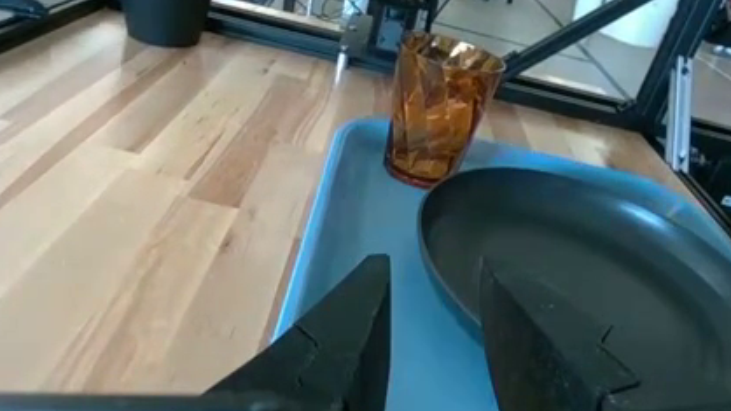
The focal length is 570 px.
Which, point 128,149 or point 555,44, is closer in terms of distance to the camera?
point 128,149

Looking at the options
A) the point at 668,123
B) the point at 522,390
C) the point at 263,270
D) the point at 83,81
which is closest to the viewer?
the point at 522,390

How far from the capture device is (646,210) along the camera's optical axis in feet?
1.52

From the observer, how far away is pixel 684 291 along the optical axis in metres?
0.42

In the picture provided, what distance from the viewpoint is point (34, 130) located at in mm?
449

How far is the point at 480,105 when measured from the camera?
459 millimetres

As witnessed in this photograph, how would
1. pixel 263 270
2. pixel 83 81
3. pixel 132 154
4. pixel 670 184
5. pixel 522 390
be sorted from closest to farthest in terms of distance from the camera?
pixel 522 390
pixel 263 270
pixel 132 154
pixel 83 81
pixel 670 184

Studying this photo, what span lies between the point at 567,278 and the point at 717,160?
0.47 m

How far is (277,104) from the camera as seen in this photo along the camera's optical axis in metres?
0.59

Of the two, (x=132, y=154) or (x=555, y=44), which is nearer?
(x=132, y=154)

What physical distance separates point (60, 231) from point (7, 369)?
10.8cm

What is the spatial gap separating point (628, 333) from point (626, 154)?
0.35m

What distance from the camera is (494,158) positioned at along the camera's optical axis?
542 millimetres

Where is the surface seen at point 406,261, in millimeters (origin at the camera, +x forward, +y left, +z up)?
(400, -29, -39)

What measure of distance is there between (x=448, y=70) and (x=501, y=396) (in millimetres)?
375

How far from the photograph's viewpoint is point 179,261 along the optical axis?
35.6 cm

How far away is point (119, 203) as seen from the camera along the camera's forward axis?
39.4cm

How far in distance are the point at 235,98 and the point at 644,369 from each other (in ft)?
1.81

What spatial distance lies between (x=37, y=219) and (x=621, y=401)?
38.4cm

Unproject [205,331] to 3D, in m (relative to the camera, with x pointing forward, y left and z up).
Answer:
(0.314, 0.087, -0.068)

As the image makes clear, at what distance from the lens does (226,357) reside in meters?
0.30

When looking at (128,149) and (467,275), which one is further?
(128,149)

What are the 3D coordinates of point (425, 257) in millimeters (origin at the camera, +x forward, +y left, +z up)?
(344, -37, -32)
